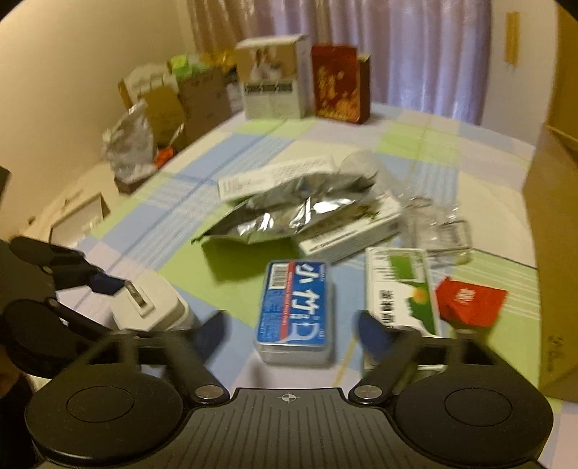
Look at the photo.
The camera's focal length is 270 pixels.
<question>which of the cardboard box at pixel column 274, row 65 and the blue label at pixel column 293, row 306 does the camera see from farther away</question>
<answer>the cardboard box</answer>
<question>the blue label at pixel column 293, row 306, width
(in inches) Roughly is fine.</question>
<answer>2 in</answer>
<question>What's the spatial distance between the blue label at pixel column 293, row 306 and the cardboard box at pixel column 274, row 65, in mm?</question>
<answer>480 mm</answer>
